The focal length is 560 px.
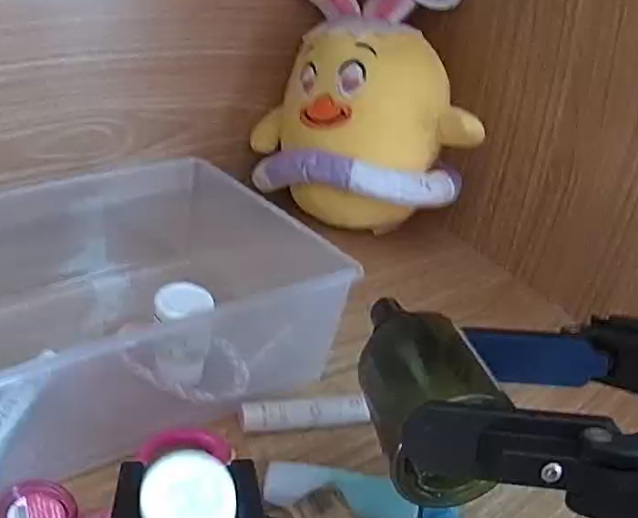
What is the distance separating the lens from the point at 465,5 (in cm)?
45.3

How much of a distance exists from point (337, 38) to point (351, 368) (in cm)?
26.0

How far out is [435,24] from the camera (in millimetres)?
480

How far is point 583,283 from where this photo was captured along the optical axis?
0.426 m

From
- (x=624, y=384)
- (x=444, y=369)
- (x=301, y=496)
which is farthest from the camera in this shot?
(x=301, y=496)

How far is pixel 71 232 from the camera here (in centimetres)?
33.0

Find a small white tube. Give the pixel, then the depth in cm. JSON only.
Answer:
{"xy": [188, 497], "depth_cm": 9.4}

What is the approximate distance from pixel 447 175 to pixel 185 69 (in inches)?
9.10

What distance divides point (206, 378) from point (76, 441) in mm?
66

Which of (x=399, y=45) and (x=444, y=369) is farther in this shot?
(x=399, y=45)

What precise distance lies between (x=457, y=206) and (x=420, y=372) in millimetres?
384

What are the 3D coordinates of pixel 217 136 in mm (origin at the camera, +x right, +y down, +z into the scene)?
(-89, -114, 501)

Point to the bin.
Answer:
(318, 269)

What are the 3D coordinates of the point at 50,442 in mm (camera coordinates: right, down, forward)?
(-108, 74, 199)

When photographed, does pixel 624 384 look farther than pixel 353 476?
No

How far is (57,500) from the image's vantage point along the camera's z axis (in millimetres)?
197

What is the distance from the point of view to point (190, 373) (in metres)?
0.236

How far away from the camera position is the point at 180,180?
368mm

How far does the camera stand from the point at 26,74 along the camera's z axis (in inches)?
14.20
